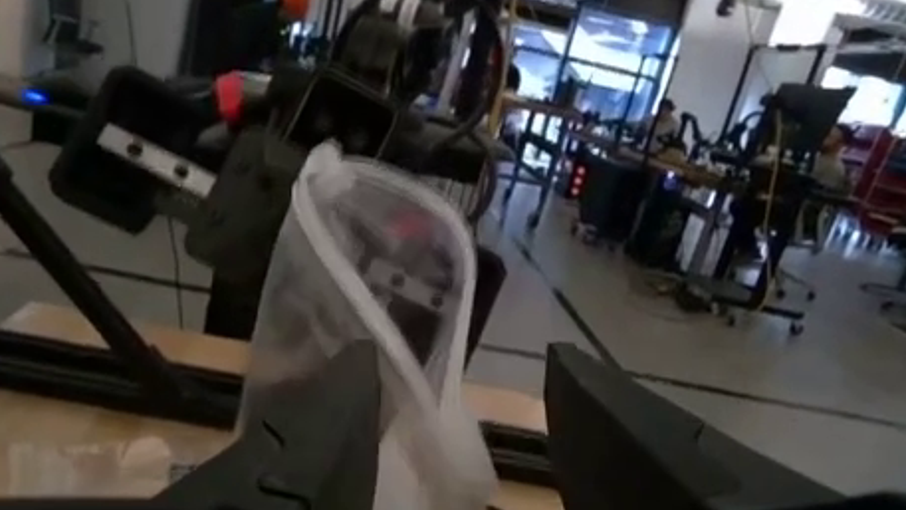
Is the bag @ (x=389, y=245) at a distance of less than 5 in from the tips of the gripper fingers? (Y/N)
Y
